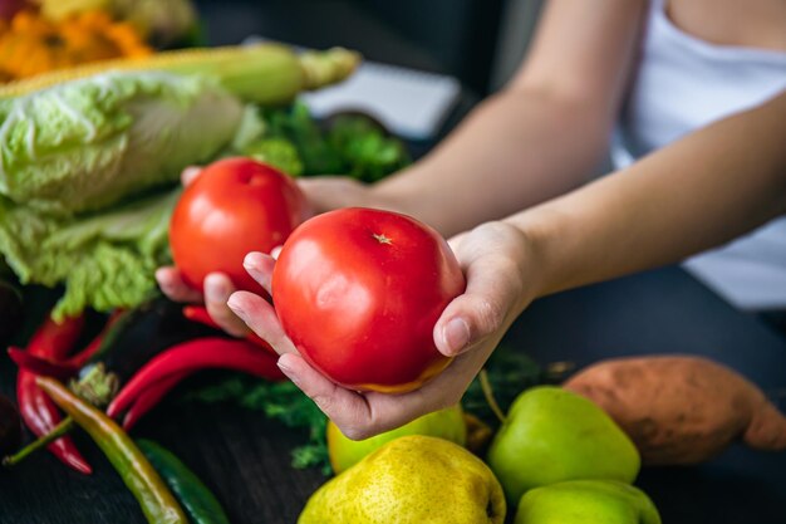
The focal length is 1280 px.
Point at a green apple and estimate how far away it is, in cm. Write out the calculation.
Location: (559, 442)
Edge pixels: (491, 442), (634, 446)
Apparent span = √((634 − 491)² + (446 − 442)²) = 143 px
Actual span ≈ 7.4 cm
Depth = focal length × actual span / apparent span = 1280 × 7.4 / 143 = 66.2 cm
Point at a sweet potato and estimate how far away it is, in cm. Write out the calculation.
Location: (681, 406)
Edge pixels: (568, 381), (784, 429)
Apparent span = √((784 − 568)² + (429 − 381)²) = 221 px
Actual span ≈ 12.4 cm
Depth = focal length × actual span / apparent span = 1280 × 12.4 / 221 = 71.8 cm
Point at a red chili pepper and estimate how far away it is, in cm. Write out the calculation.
Location: (196, 362)
Edge pixels: (109, 405), (271, 354)
Apparent span = √((271 − 109)² + (405 − 354)²) = 170 px
Actual span ≈ 9.7 cm
Depth = focal length × actual span / apparent span = 1280 × 9.7 / 170 = 73.0 cm
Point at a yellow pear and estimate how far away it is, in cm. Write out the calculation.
Location: (417, 426)
Edge pixels: (328, 453), (463, 420)
Apparent span = √((463 − 328)² + (453 − 420)²) = 139 px
Actual span ≈ 7.3 cm
Depth = focal length × actual span / apparent span = 1280 × 7.3 / 139 = 67.2 cm
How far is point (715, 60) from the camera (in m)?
0.920
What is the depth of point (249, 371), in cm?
75.1
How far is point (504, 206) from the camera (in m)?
0.891
